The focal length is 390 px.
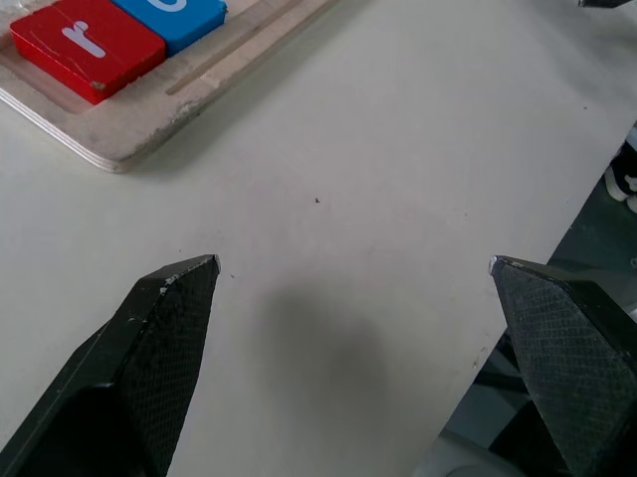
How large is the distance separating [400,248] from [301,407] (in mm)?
66

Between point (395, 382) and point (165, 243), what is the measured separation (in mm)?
82

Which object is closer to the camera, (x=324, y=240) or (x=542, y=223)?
(x=324, y=240)

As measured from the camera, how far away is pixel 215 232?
0.12m

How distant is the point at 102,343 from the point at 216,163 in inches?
3.24

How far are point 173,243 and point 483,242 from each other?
11.7 cm

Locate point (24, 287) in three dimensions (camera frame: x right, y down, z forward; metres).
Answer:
(-0.075, 0.012, 0.099)

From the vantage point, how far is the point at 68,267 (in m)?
0.10

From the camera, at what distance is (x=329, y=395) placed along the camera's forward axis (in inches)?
4.48

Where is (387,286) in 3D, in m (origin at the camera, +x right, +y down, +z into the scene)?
(0.024, 0.016, 0.136)

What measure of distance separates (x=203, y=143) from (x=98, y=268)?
0.173 feet

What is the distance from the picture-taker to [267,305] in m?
0.12

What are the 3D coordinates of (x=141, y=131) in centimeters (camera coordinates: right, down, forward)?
(-5.4, -3.4, 12.0)

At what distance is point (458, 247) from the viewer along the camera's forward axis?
6.02 inches

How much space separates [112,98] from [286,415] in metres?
0.11

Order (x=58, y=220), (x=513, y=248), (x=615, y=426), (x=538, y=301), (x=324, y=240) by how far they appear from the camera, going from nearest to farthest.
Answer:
(x=615, y=426) → (x=538, y=301) → (x=58, y=220) → (x=324, y=240) → (x=513, y=248)

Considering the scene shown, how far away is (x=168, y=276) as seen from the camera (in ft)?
0.25

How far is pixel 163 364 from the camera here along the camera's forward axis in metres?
0.07

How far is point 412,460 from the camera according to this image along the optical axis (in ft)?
0.38

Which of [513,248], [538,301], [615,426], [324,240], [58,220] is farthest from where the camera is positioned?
[513,248]

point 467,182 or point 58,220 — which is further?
point 467,182

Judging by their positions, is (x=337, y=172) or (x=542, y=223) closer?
(x=337, y=172)

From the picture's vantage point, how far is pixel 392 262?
0.14 metres
